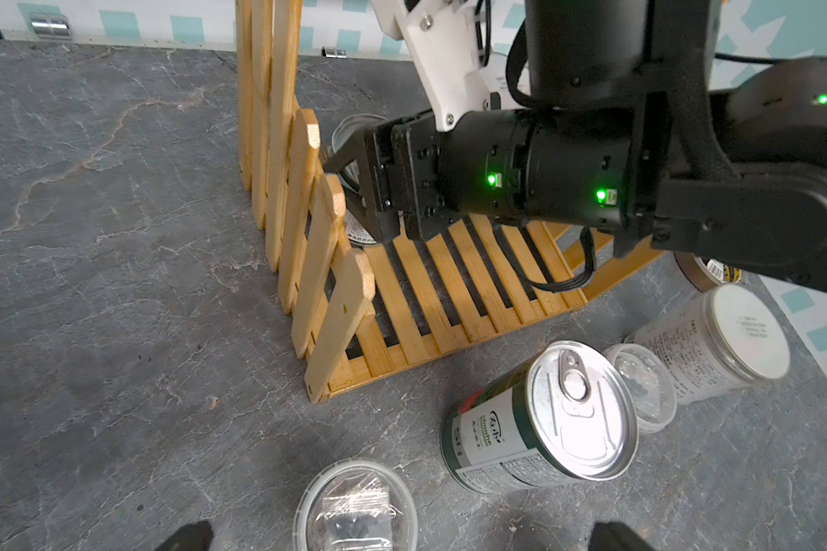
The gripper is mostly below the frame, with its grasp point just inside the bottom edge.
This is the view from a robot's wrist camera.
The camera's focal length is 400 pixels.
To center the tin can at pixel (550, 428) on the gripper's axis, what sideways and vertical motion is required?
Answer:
right 3.3 inches, down 2.2 inches
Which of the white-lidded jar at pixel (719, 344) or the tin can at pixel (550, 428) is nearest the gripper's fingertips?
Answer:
the tin can
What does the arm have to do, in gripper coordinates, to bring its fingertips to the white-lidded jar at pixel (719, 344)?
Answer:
right 10.5 inches, down 2.9 inches, forward 8.8 inches
